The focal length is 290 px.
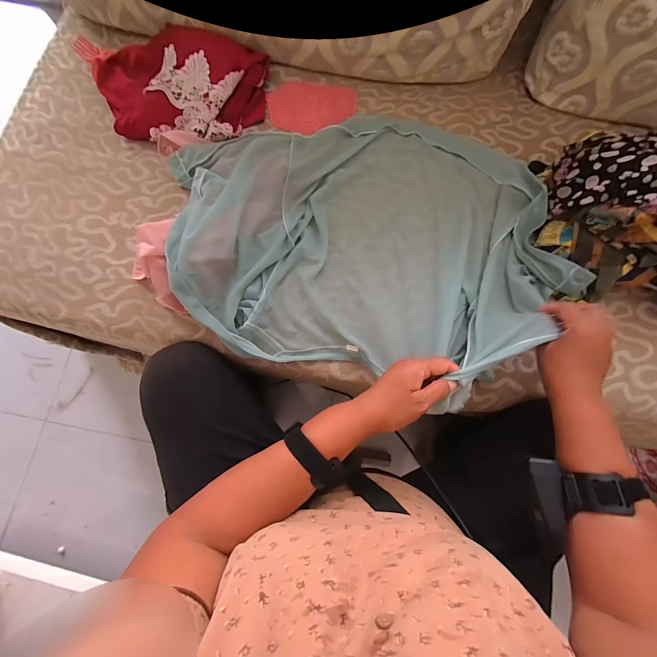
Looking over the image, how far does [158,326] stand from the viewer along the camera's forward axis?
1.598 feet

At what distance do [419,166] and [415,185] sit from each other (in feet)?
0.13

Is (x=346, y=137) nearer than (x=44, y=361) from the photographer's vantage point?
Yes

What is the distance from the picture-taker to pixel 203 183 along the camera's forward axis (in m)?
0.47

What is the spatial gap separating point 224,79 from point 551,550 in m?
0.81

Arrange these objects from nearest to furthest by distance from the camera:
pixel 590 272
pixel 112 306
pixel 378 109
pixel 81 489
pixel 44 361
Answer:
pixel 590 272 → pixel 112 306 → pixel 378 109 → pixel 81 489 → pixel 44 361

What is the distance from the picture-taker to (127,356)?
92.9cm

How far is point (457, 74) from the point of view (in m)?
0.56

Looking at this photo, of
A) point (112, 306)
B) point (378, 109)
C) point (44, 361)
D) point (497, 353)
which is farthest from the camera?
point (44, 361)

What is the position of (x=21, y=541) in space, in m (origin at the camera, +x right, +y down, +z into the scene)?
(-0.923, 0.641, 0.873)

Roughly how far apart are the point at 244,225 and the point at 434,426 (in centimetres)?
70.1

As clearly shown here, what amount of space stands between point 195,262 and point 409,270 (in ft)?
1.09

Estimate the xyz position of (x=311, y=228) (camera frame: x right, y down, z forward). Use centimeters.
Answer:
(-2.9, -16.6, 48.3)

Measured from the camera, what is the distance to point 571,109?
555mm

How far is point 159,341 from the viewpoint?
494 mm

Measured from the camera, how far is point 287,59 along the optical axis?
56.2 cm

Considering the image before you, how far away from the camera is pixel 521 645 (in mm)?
215

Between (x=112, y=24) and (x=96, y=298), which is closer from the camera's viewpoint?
(x=96, y=298)

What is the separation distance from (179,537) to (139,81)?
0.71 m

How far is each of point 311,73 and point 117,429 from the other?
1178 mm

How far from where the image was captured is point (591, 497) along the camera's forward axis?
302mm

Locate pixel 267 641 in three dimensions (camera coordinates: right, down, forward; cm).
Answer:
(-3.7, 19.0, 17.6)

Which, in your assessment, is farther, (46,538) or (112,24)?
(46,538)
